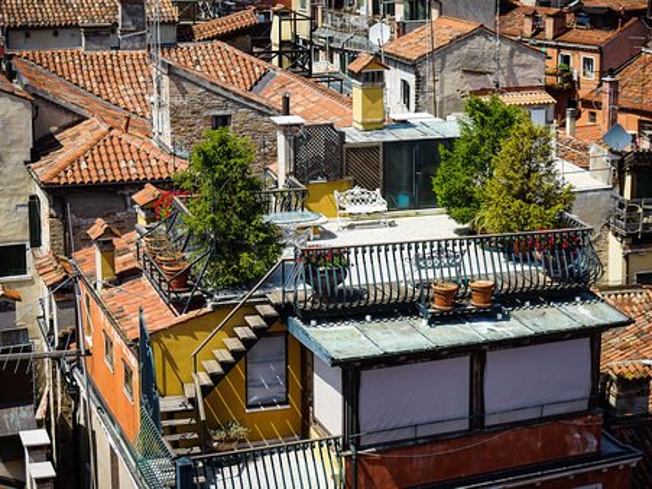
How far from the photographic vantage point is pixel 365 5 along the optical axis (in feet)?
193

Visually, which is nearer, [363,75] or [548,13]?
[363,75]

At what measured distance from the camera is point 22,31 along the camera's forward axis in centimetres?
4578

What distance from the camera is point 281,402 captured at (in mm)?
20541

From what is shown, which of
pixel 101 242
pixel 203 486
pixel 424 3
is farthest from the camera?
pixel 424 3

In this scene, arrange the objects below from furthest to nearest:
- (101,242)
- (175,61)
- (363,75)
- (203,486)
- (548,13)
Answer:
(548,13) → (175,61) → (363,75) → (101,242) → (203,486)

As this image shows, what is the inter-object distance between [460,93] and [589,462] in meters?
21.8

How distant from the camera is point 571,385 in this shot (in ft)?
68.5

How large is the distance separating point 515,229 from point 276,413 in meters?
4.57

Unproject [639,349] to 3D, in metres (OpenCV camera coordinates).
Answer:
(5.87, 1.96, 27.66)

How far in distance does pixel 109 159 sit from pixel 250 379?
10516 millimetres

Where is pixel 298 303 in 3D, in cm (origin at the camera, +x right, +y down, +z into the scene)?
(-36, 78, 1963)

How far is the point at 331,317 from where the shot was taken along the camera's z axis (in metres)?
19.8

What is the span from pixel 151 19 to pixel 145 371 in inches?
807

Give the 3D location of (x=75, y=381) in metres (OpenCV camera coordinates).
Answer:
(-4.42, 2.41, 26.25)

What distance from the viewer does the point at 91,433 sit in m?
25.1

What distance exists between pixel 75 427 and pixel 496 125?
31.4 feet

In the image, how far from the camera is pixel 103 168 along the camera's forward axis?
2937 cm

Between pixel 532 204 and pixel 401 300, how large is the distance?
3265mm

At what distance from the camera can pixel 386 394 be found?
19522 millimetres

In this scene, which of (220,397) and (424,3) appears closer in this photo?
(220,397)

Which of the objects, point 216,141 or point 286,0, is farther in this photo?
point 286,0

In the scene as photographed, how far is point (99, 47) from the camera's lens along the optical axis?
43.5 meters
